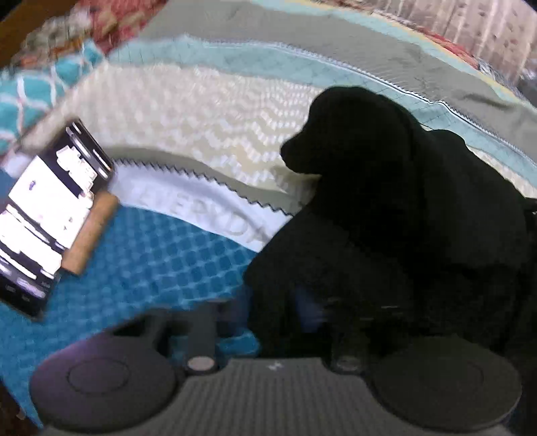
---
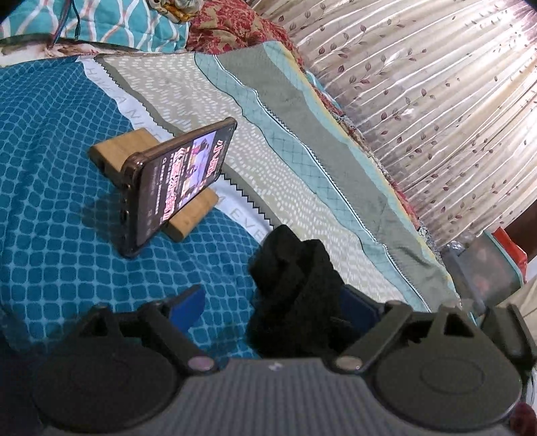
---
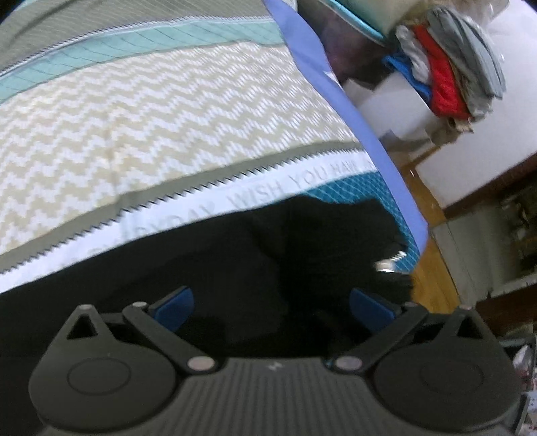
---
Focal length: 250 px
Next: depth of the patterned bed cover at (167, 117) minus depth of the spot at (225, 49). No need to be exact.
Approximately -10 centimeters
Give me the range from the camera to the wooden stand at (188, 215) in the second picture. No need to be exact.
Approximately 22 centimeters
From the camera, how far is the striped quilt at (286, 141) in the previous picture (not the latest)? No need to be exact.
Approximately 56 centimeters
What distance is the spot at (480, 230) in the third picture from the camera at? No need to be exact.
Approximately 167 centimeters
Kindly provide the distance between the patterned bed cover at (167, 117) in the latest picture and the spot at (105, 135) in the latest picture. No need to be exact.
Approximately 8 centimeters
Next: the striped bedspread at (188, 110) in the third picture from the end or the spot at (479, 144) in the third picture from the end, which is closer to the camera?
The striped bedspread at (188, 110) in the third picture from the end
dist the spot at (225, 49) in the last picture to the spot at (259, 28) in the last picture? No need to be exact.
Approximately 12 centimeters
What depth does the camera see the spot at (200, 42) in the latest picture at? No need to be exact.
Approximately 35 centimeters
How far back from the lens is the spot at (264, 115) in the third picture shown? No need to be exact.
Approximately 32 centimeters
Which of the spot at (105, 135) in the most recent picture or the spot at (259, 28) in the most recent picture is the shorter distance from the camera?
The spot at (105, 135) in the most recent picture
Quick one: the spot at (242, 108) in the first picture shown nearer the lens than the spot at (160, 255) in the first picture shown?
Nope
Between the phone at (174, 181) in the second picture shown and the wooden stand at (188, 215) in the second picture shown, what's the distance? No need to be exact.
Approximately 5 centimeters
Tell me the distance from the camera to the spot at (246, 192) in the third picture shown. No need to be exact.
Approximately 27 centimeters
